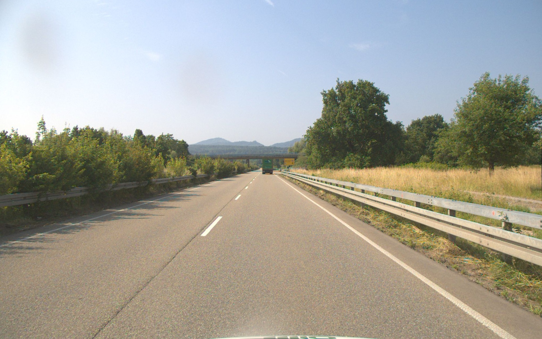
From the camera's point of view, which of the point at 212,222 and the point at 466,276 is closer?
the point at 466,276

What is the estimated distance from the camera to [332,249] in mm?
8932

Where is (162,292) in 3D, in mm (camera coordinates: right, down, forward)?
(-1404, 1497, 5678)

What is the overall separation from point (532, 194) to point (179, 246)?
1773cm

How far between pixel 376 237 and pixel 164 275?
5.48 meters

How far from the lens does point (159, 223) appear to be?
13.0 meters

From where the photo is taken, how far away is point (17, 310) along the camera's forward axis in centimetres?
500

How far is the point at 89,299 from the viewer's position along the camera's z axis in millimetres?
5363

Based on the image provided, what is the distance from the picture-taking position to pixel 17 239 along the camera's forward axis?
9940mm

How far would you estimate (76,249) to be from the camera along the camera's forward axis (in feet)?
28.5

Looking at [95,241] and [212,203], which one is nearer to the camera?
[95,241]

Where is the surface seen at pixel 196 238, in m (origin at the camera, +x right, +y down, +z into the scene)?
(-1.71, 1.50, 9.94)

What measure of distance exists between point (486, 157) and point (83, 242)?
29.8 meters

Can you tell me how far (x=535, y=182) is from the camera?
77.6ft

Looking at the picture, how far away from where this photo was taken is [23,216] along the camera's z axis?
43.1 ft

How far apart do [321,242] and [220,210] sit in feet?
26.0

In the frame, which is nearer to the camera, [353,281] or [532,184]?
[353,281]

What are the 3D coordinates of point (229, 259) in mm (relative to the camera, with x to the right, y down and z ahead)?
(-802, 1521, 7865)

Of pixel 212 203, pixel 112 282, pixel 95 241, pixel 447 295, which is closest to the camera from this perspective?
pixel 447 295

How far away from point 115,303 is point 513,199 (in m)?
18.0

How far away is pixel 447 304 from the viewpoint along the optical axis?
17.2 feet

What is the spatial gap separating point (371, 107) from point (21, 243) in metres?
73.0

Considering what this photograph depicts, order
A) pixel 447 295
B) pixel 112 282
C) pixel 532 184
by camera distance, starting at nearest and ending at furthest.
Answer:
pixel 447 295 → pixel 112 282 → pixel 532 184
